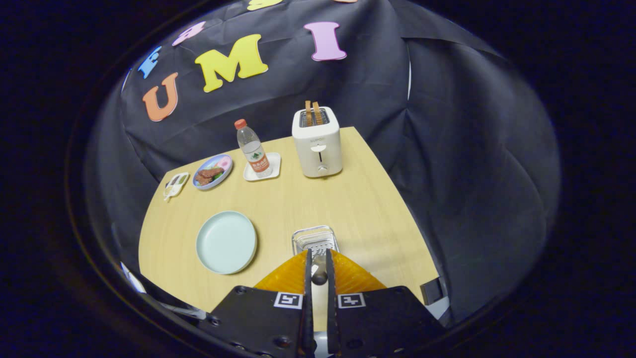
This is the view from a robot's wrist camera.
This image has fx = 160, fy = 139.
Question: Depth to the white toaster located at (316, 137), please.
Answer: 36.9 centimetres

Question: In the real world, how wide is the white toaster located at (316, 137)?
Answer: 11.2 centimetres

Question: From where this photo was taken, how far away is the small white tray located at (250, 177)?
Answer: 51.7 centimetres

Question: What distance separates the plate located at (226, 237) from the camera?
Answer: 35.2 centimetres

